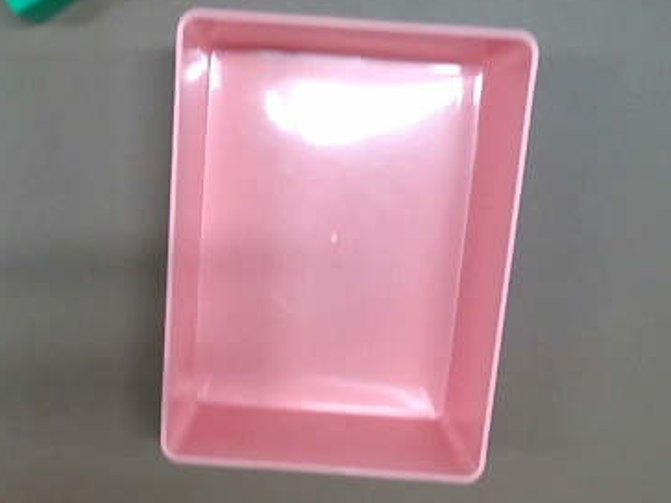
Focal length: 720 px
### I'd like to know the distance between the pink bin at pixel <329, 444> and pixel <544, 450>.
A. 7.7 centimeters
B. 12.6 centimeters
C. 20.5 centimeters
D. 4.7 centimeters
C.

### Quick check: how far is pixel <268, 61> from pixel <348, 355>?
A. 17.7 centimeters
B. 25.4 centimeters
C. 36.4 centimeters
B.

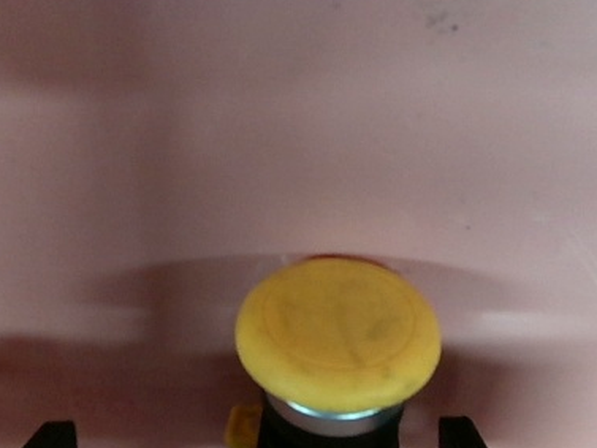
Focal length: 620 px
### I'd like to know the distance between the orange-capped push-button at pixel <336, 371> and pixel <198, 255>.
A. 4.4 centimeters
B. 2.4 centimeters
A.

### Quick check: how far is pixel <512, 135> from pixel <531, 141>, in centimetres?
0.4 centimeters

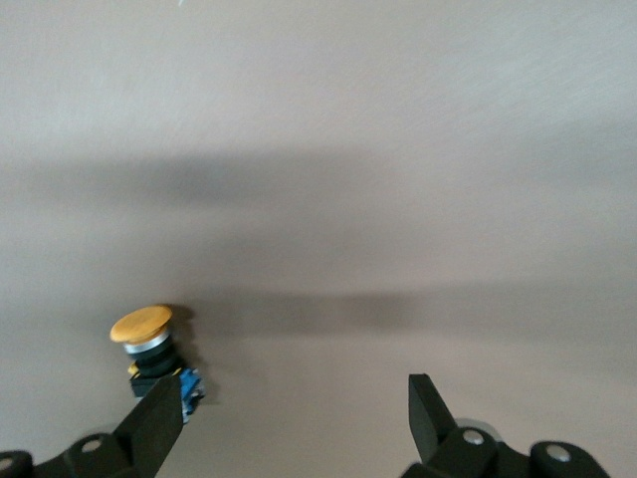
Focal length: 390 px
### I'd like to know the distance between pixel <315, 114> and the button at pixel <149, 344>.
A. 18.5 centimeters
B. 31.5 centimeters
A.

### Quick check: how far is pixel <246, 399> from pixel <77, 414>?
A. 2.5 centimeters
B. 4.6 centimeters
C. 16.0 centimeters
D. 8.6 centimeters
C.

